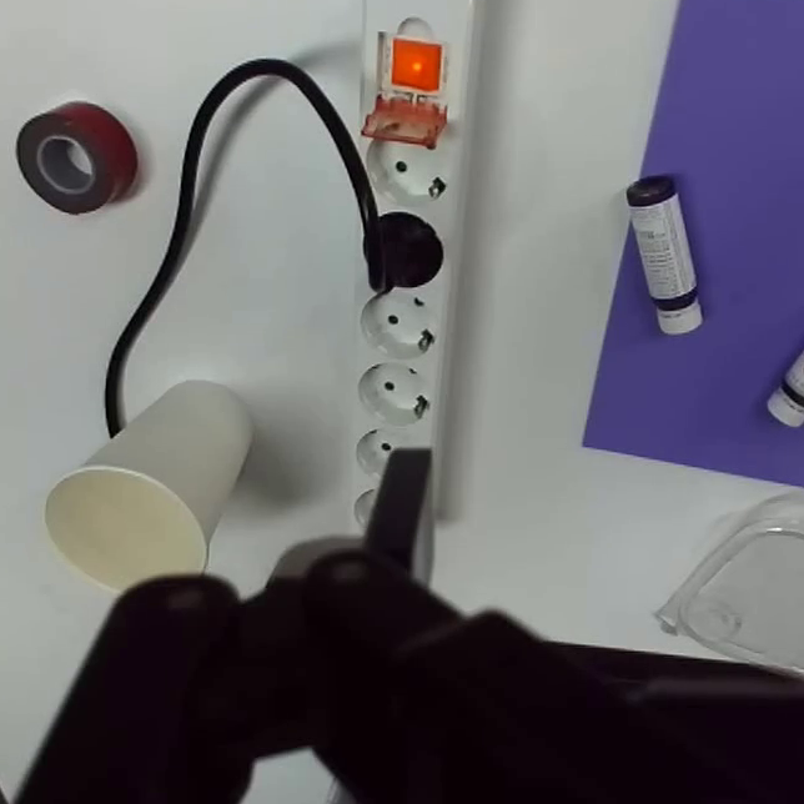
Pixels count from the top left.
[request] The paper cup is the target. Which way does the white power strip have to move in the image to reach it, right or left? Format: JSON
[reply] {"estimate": "left"}
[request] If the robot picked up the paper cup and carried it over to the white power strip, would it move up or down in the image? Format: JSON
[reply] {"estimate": "up"}
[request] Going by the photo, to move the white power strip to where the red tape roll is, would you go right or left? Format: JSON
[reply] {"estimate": "left"}
